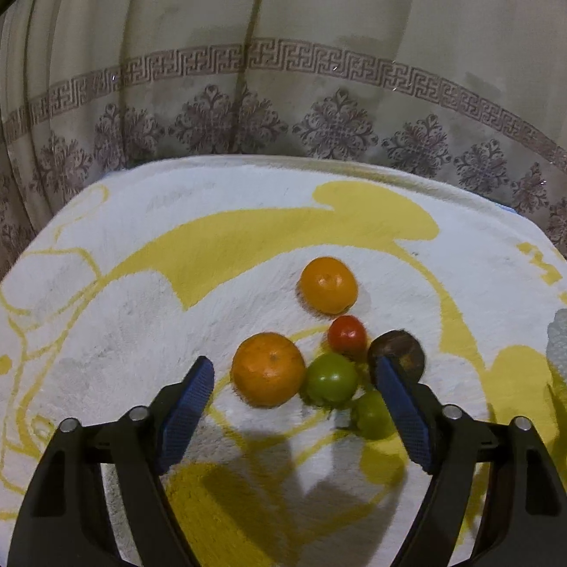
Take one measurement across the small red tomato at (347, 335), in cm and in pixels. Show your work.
True span ≈ 2.5 cm
Opposite edges: (329, 327), (366, 343)
Span in the image = √((366 - 329)² + (343 - 327)²) = 40 px
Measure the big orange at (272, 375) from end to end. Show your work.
True span ≈ 3.8 cm
Opposite edges: (245, 340), (289, 398)
Span in the image = √((289 - 245)² + (398 - 340)²) = 73 px
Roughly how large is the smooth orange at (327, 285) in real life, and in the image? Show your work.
True span ≈ 4.0 cm
Opposite edges: (307, 265), (349, 307)
Span in the image = √((349 - 307)² + (307 - 265)²) = 59 px
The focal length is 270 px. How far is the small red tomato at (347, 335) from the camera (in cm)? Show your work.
Depth = focal length × true span / span in the image = 270 × 2.5 / 40 = 16.9 cm
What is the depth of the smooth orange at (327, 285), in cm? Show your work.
Depth = focal length × true span / span in the image = 270 × 4.0 / 59 = 18.3 cm
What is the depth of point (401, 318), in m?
0.189
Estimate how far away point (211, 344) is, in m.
0.156
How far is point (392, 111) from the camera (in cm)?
33.8
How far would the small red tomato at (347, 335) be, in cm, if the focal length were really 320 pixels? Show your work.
Depth = focal length × true span / span in the image = 320 × 2.5 / 40 = 20.0 cm
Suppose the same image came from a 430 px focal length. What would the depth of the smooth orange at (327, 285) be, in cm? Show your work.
Depth = focal length × true span / span in the image = 430 × 4.0 / 59 = 29.2 cm
